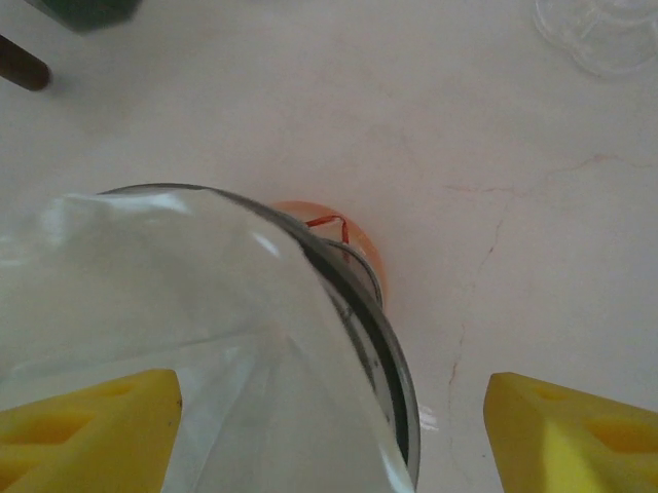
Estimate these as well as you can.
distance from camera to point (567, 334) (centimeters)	23.2
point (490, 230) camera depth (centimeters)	23.2
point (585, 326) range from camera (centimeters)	23.0
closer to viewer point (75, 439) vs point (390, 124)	point (75, 439)
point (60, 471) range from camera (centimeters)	5.5
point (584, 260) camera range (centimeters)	22.7
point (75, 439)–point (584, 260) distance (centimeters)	24.9
